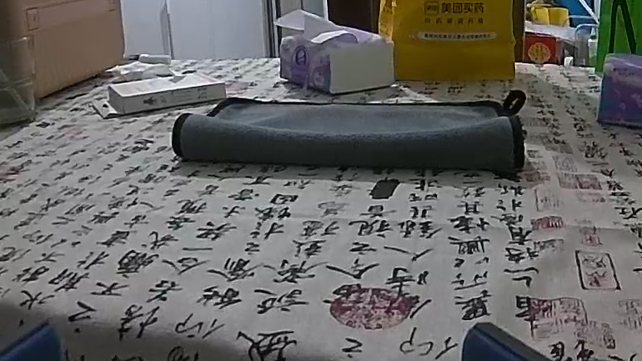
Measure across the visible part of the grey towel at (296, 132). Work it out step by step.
Actual size ≈ 28.8 cm
Endpoints: (173, 132), (523, 132)
Size in the image = 523 − 173 = 350 px
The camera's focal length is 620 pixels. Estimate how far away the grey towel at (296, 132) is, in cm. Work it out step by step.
Distance from the camera = focal length × actual size ÷ size in the image = 620 × 28.8 ÷ 350 = 51.0 cm
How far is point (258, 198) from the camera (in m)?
0.45
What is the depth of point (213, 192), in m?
0.46
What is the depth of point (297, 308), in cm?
30.0
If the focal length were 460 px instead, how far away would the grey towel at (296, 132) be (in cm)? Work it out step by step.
Distance from the camera = focal length × actual size ÷ size in the image = 460 × 28.8 ÷ 350 = 37.9 cm
